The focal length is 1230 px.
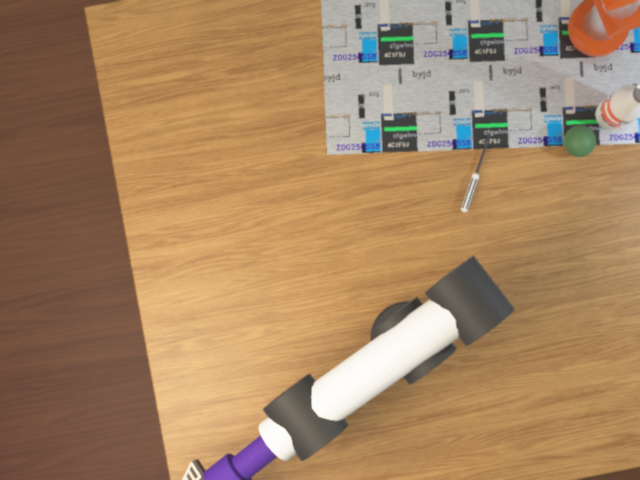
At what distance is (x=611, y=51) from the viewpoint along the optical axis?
7.242 feet

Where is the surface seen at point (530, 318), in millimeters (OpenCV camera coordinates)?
(380, 142, 2215)

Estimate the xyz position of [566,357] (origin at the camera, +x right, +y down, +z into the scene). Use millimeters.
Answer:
(445, 212, 2211)

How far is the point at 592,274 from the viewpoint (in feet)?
7.278

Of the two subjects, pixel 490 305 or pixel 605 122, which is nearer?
pixel 490 305

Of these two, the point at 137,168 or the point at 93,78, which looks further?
the point at 93,78

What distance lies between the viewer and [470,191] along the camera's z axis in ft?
7.265

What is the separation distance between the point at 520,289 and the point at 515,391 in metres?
0.184

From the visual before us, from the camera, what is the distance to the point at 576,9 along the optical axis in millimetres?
2210

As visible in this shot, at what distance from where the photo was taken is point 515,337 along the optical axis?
2213mm

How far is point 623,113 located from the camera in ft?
6.835

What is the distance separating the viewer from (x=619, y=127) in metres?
2.190

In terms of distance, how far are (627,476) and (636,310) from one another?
2.875ft

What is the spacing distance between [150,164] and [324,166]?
1.042 ft

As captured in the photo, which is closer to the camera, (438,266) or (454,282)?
(454,282)

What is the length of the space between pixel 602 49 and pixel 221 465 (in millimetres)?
997

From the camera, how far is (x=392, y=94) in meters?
2.238

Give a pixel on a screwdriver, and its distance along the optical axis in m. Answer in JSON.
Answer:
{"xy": [473, 182], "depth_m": 2.215}
